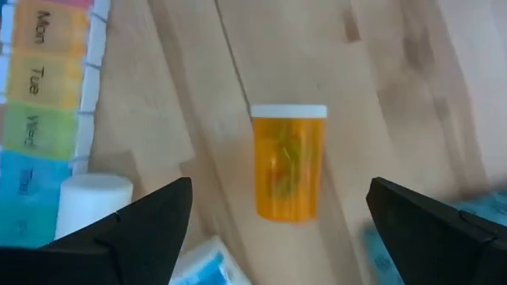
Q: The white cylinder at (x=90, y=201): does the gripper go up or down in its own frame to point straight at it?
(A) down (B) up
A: A
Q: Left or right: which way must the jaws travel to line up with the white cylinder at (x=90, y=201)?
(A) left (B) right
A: A
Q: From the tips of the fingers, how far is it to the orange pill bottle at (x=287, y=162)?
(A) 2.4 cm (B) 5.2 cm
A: B
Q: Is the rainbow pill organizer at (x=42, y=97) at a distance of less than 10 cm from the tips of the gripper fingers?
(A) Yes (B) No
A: B
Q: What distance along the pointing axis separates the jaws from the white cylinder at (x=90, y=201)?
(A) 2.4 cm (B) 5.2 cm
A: B
